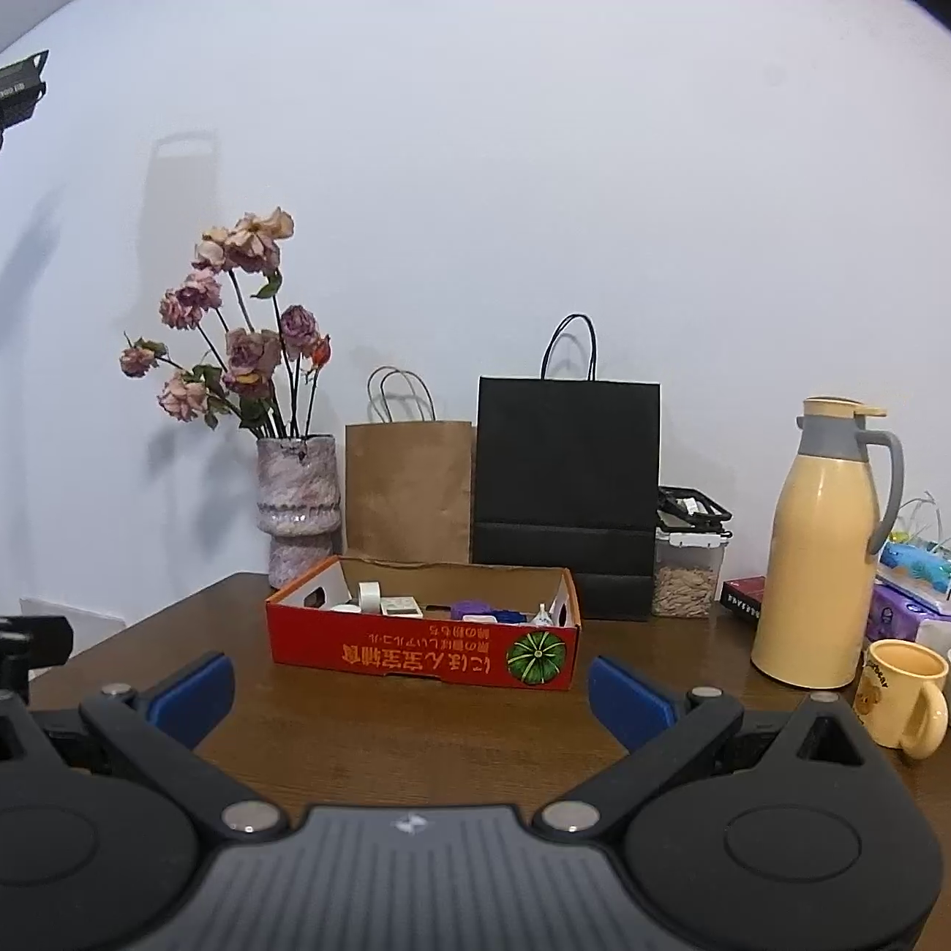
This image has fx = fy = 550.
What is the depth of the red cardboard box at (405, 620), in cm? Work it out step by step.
Physical size ≈ 33.1 cm
Edge pixels: (265, 613), (581, 631)
Apparent size = √((581 − 265)² + (631 − 613)²) = 317 px
Depth = focal length × physical size / apparent size = 550 × 33.1 / 317 = 57.4 cm
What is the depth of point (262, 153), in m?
0.83
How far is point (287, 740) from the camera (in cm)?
43.6
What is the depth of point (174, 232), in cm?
90.6
